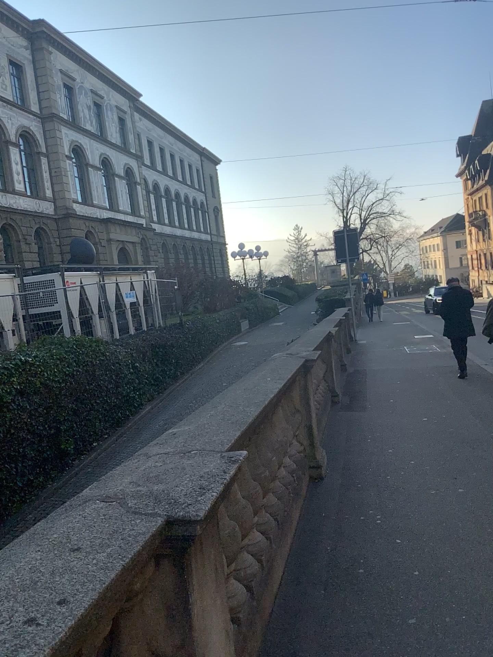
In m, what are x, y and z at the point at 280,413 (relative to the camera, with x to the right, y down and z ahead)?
(0.24, 0.64, 3.82)

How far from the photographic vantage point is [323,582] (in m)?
2.93

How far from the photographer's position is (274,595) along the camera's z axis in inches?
110

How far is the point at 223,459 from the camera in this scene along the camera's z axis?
177 cm

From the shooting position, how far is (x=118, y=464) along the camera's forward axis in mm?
1809

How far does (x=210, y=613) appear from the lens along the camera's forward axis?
65.2 inches

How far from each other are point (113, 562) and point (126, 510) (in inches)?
9.9

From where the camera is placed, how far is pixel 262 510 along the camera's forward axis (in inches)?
115

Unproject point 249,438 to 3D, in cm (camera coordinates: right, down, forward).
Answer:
(2, 58, 269)

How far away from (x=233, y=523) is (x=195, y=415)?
0.49 metres

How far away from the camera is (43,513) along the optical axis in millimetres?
1384

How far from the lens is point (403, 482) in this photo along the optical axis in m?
4.32

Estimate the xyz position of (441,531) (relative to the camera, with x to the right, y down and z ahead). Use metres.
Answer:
(1.24, 1.33, 3.44)

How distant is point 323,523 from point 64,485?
2.44 metres

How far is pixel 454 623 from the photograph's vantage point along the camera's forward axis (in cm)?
253
